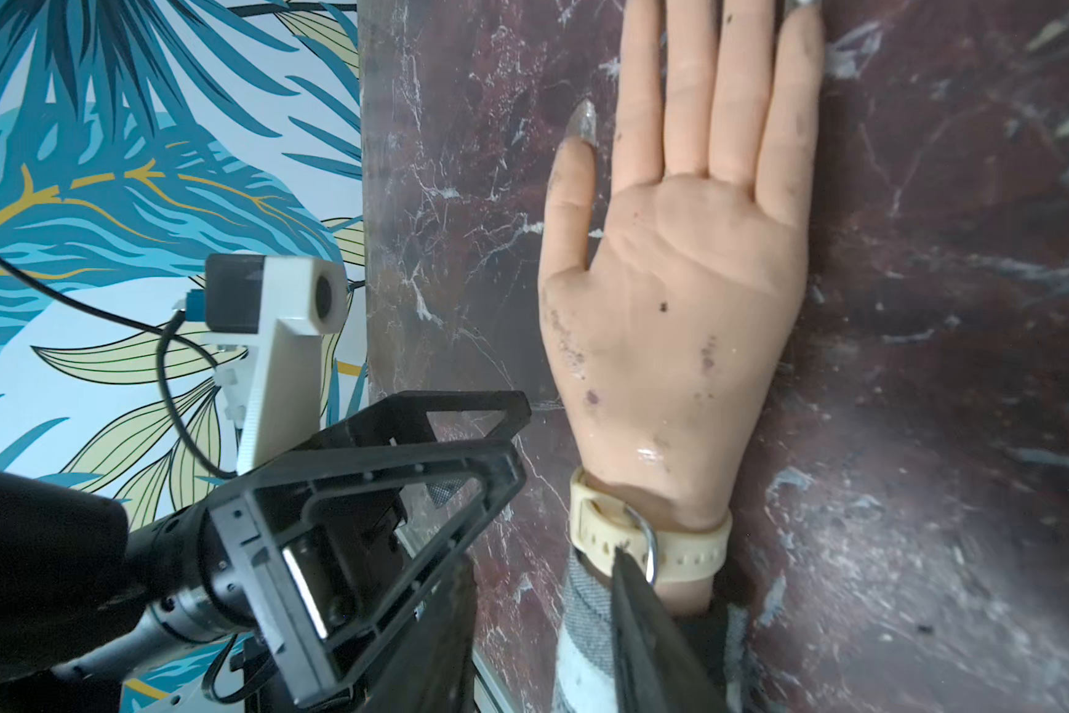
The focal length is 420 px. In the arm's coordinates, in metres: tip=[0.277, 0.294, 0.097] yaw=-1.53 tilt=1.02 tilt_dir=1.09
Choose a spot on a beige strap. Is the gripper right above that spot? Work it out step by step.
Beige strap: pixel (691, 555)
Where the gripper would land: (691, 512)
Offset right in the image ~ 0.001 m
Offset up in the image ~ -0.012 m
Image right, in the arm's axes = (cos(yaw), sin(yaw)) = (cos(-1.53), sin(-1.53)) = (0.041, -0.999)
Image up, in the arm's axes = (-sin(yaw), cos(yaw)) = (0.999, 0.041)
Move = offset right * image right + offset up * image up = 0.001 * (0.041, -0.999) + (-0.012) * (0.999, 0.041) = (-0.012, -0.001) m
Goal = tip + move = (0.277, 0.294) + (-0.012, -0.001) = (0.265, 0.293) m
Distance to move = sqrt((-0.012)**2 + (-0.001)**2) = 0.012 m
Lined up (within 0.02 m)? 0.012 < 0.02, so yes
